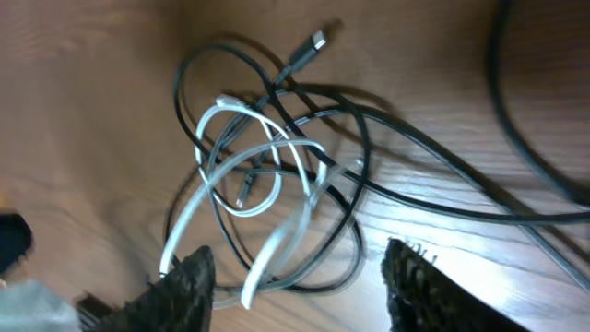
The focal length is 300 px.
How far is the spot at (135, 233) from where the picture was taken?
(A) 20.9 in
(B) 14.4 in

(B)

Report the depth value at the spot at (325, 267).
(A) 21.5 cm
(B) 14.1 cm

(A)

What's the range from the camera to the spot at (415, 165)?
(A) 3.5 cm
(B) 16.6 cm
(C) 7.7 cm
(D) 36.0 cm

(B)

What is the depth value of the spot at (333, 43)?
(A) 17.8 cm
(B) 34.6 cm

(A)

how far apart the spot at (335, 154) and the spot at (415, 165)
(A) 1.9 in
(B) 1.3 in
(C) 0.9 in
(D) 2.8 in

(A)

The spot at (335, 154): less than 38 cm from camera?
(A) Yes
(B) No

(A)

